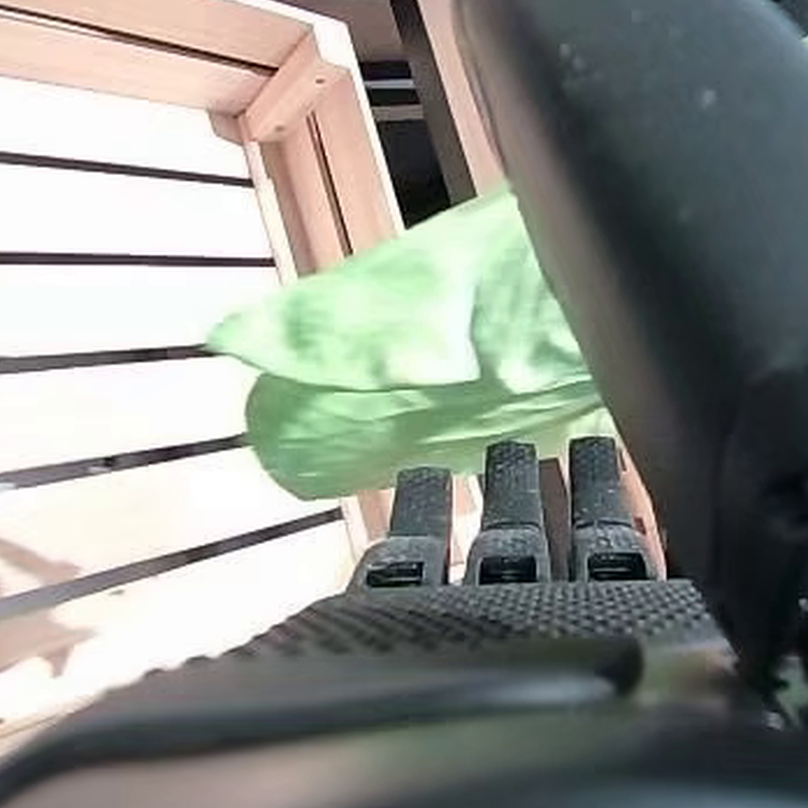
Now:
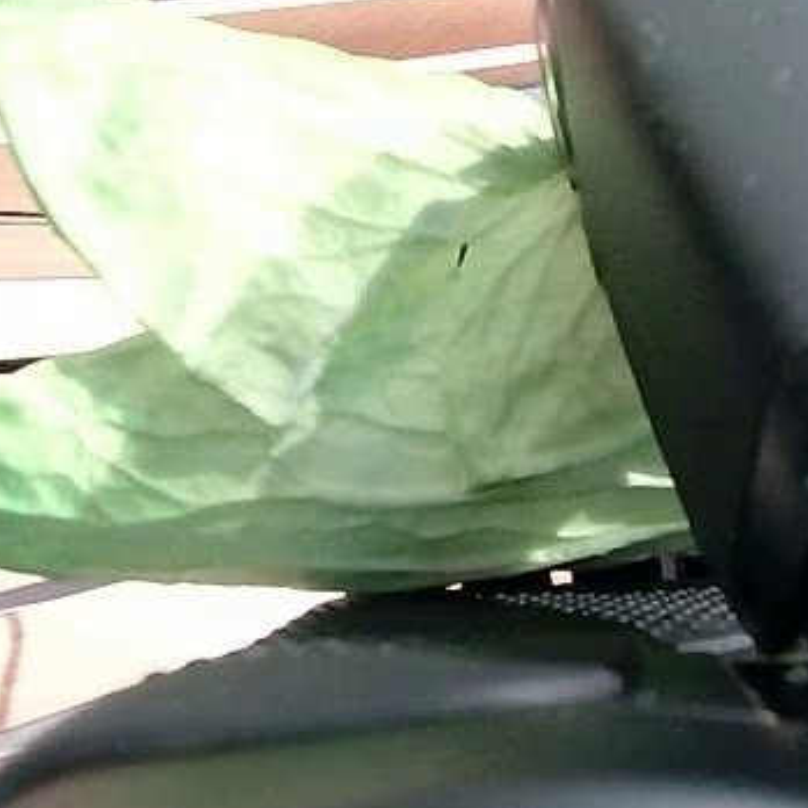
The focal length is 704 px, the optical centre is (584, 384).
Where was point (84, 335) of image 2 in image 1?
out of view
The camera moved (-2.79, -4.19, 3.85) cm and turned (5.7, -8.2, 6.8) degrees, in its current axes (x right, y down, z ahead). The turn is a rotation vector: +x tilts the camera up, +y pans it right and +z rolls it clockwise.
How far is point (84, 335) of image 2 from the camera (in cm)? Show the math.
In image 1: out of view, so can't triangulate
Depth: about 47.7 cm
